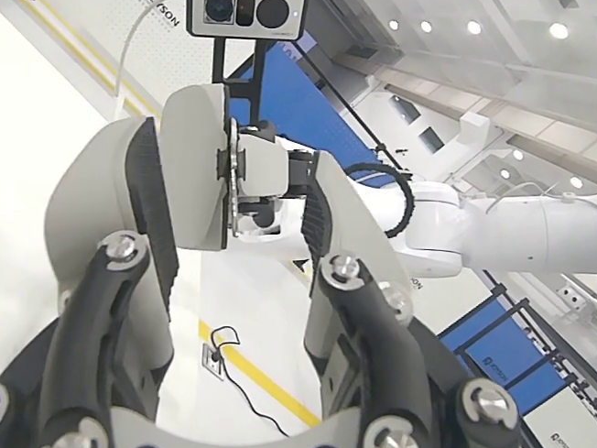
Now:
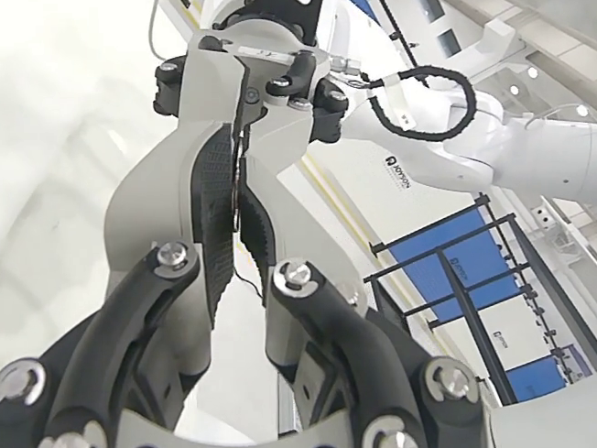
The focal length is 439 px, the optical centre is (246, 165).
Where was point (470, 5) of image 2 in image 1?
[441, 103]
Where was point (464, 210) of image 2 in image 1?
[483, 302]
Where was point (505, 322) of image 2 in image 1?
[561, 422]
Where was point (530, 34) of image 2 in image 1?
[504, 120]
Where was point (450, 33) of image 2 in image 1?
[429, 131]
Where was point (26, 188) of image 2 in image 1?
[15, 333]
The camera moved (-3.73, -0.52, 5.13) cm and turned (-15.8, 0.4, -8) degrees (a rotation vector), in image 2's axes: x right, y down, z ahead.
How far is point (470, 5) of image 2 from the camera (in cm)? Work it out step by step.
In image 1: (441, 103)
Lens distortion: small
Corrected for the turn = (441, 103) rotated by (15.8, -0.4, 8) degrees = (467, 3)
Shift in x = 467 - 470 = -3 px, too small to triangulate
Depth by eye ~ 689.4 cm
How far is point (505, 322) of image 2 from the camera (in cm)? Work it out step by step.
In image 1: (561, 422)
Lens distortion: too large to triangulate
Depth by eye ~ 535.2 cm
